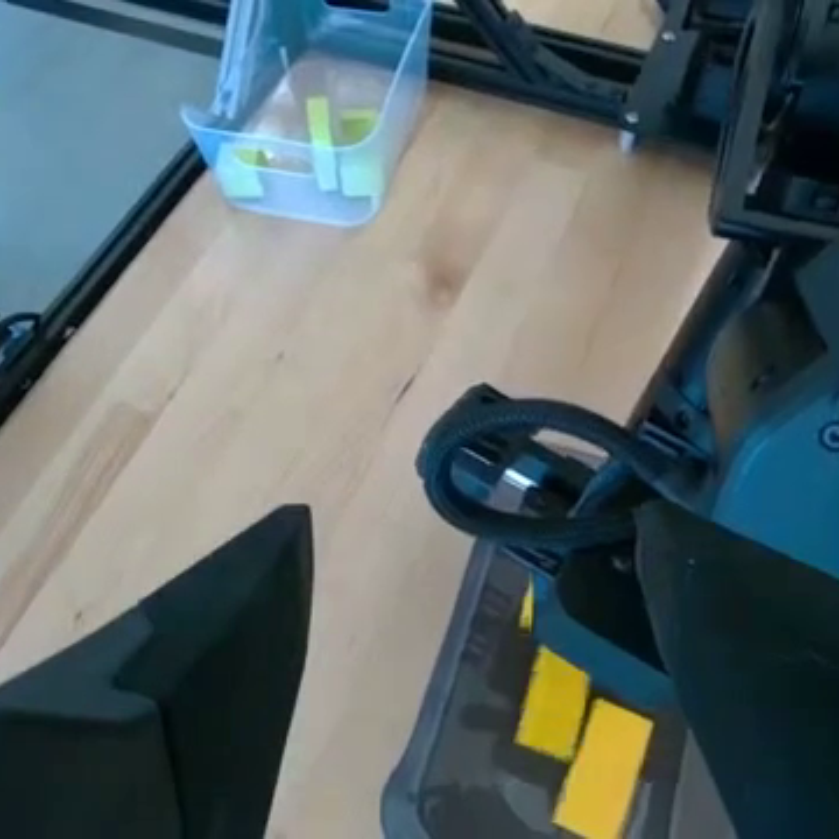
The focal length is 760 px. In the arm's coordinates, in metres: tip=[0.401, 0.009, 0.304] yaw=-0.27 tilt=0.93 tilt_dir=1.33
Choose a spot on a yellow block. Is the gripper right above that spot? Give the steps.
Yellow block: pixel (600, 781)
Spot straight below the gripper: (462, 795)
Gap right in the image ≈ 0.065 m
Gap up in the image ≈ 0.005 m
Image right, in the arm's axes = (cos(yaw), sin(yaw)) = (cos(-0.27), sin(-0.27)) = (0.964, -0.267)
Image up, in the arm's axes = (-sin(yaw), cos(yaw)) = (0.267, 0.964)
Move = gap right × image right + gap up × image up = 0.065 × (0.964, -0.267) + 0.005 × (0.267, 0.964) = (0.064, -0.013) m
Goal = tip + move = (0.401, 0.009) + (0.064, -0.013) = (0.465, -0.004) m
Distance to move = √(0.064² + (-0.013)²) = 0.065 m
Lined up (within 0.02 m)? 0.065 ≥ 0.02, so no
